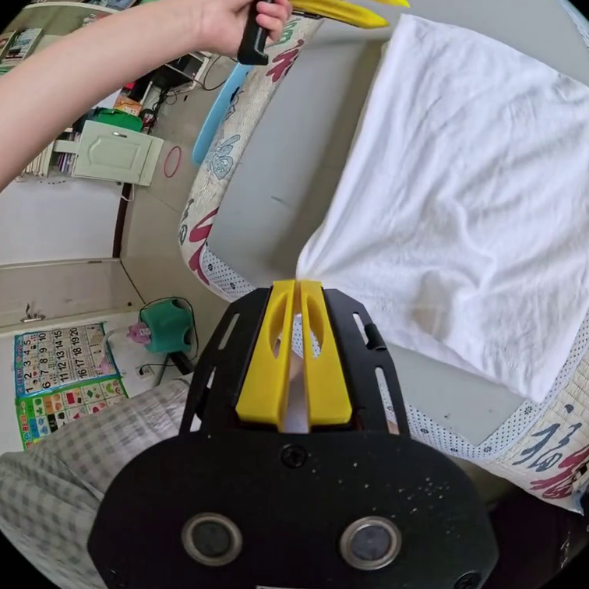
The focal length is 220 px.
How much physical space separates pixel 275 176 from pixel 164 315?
1.320 metres

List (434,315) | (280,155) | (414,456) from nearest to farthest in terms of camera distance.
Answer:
(414,456), (434,315), (280,155)

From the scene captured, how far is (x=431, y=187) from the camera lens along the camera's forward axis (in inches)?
7.43

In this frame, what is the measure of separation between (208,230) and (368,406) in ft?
1.216

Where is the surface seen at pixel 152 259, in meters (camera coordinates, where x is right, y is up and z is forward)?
(-1.176, 0.288, 1.588)

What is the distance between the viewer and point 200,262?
1.223 ft

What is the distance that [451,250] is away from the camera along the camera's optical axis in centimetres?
18.7

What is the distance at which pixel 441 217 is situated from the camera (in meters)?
0.188

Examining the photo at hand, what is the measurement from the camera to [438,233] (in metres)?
0.191

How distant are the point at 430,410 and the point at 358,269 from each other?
7.91 inches

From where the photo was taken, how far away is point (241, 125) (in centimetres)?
31.6

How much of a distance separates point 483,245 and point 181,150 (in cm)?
179.0

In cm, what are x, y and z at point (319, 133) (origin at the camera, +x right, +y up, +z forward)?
(3.4, 22.0, 25.4)

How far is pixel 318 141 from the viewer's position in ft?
0.842

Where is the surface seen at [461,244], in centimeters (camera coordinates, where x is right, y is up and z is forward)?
(16.9, 5.0, 18.0)

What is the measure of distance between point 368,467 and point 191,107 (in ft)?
6.670

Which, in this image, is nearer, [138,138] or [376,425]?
[376,425]

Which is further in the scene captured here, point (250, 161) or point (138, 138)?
point (138, 138)

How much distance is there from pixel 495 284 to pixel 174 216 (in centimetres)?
165.7

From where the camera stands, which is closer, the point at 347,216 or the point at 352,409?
the point at 352,409

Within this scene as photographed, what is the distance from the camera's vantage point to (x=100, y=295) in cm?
162.2

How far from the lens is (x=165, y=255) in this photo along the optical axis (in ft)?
4.768

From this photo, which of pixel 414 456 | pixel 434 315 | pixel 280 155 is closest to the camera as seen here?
pixel 414 456
